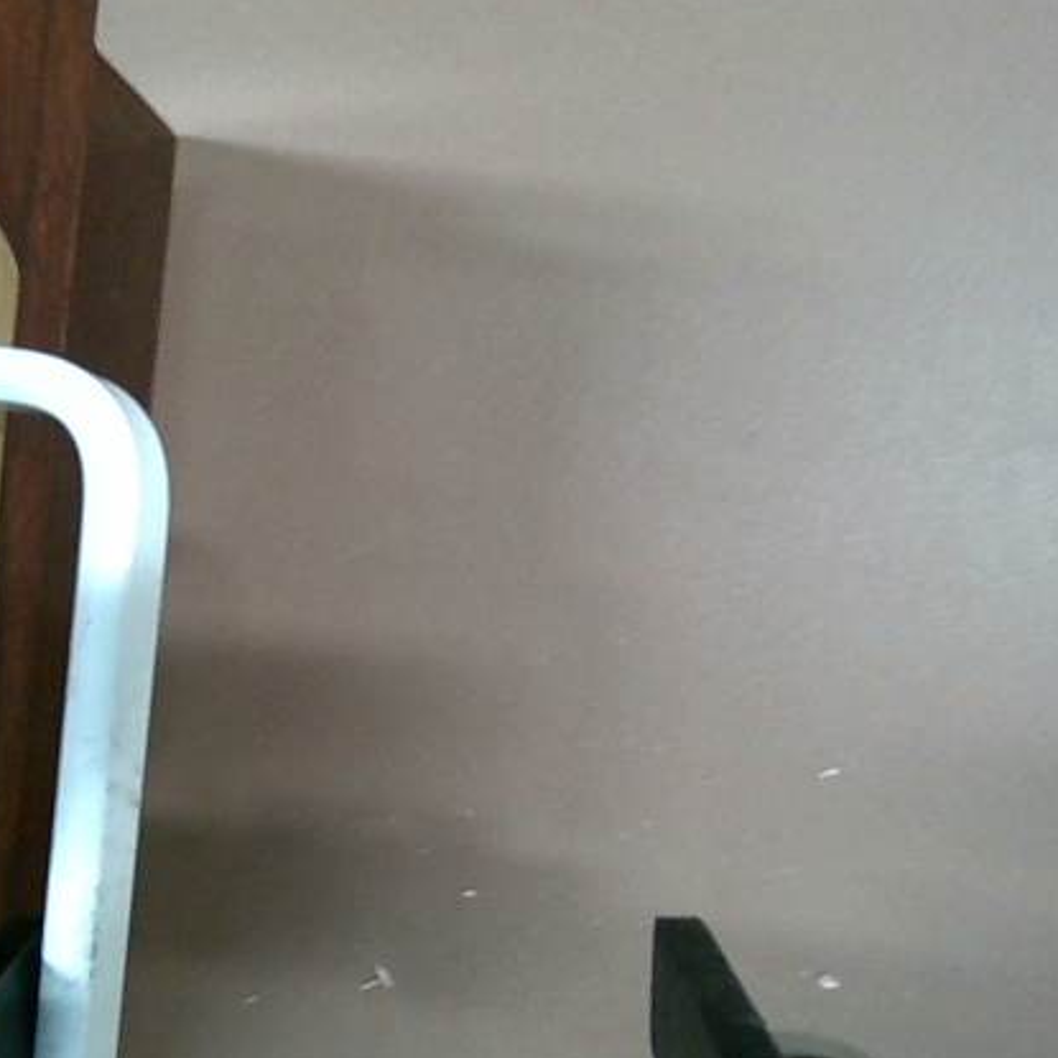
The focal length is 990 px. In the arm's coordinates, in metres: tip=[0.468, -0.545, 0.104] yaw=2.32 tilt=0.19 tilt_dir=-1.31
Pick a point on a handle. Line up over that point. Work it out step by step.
Handle: pixel (110, 712)
Going straight down, the gripper lands at: (455, 816)
Error right in the picture ≈ -0.024 m
Error up in the picture ≈ 0.047 m
Picture right, in the arm's axes = (cos(yaw), sin(yaw)) = (cos(2.32), sin(2.32)) = (-0.681, 0.732)
Picture up, in the arm's axes = (-sin(yaw), cos(yaw)) = (-0.732, -0.681)
Move = error right × picture right + error up × picture up = -0.024 × (-0.681, 0.732) + 0.047 × (-0.732, -0.681) = (-0.018, -0.050) m
Target = tip + move = (0.468, -0.545) + (-0.018, -0.050) = (0.450, -0.595) m
Length of the move = √((-0.018)² + (-0.050)²) = 0.053 m
Lined up before moving (within 0.02 m)? 0.053 ≥ 0.02, so no
